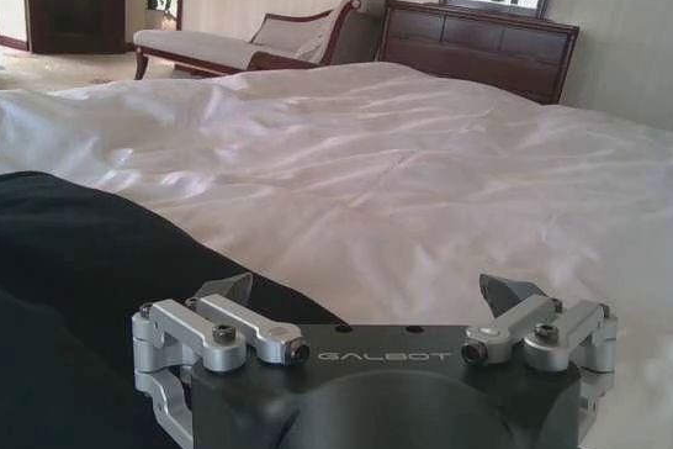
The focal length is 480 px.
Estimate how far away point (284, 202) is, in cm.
42.4
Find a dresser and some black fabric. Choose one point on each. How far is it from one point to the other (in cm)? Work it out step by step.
Dresser: at (518, 54), depth ≈ 279.8 cm
Black fabric: at (61, 258), depth ≈ 28.0 cm
Gap in the image plane ≈ 139.0 cm
Depth gap = 279.8 - 28.0 = 251.8 cm
Distance = √(gap in the image plane² + depth gap²) = √(139.0² + 251.8²) = 287.6 cm
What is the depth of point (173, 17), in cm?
528.8
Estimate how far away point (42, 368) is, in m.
0.22
